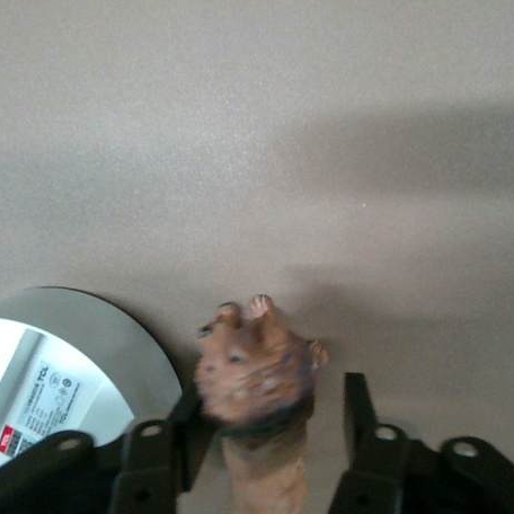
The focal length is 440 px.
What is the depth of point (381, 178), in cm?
16.8
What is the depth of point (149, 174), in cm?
17.8
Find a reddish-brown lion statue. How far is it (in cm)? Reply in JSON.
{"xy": [253, 373], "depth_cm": 11.7}
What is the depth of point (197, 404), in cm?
13.6
